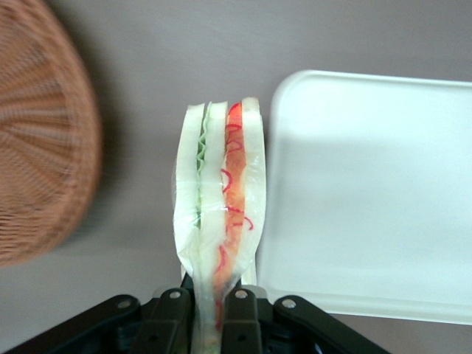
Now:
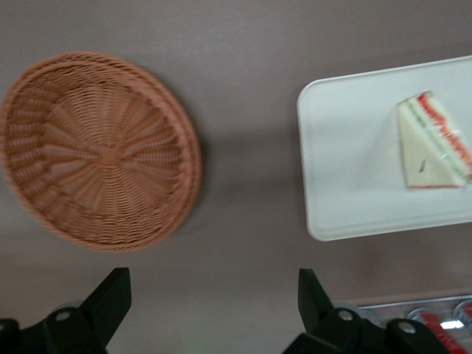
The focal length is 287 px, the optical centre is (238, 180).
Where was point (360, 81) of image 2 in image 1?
[375, 87]
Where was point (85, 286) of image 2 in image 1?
out of view
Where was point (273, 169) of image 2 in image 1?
hidden
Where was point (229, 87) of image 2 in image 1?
[175, 50]
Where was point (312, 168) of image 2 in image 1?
[278, 200]
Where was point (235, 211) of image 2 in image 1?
[157, 237]
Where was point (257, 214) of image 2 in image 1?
hidden
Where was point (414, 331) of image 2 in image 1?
on the gripper
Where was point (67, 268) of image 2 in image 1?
out of view
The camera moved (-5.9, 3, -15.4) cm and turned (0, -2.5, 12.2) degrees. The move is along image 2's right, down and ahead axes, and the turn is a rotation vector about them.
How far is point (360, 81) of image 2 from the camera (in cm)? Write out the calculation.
In image 1: (375, 87)
Lens distortion: small
With the camera's turn undone = (375, 87) rotated by (0, 2.5, -12.2) degrees = (367, 56)
Disparity in y = 56 - 81 = -25 px
Pixels from centre = 56 - 180 = -124 px
Depth = (focal length × move down - pixels from centre × move ahead) / disparity = (287 × 3 - (-124) × (-15.4)) / (-25) = (861 - 1909.6) / (-25) = -1048.6 / (-25) = 41.9 cm
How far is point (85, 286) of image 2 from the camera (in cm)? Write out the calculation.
In image 1: out of view, so can't triangulate
Estimated depth ≈ 54.3 cm
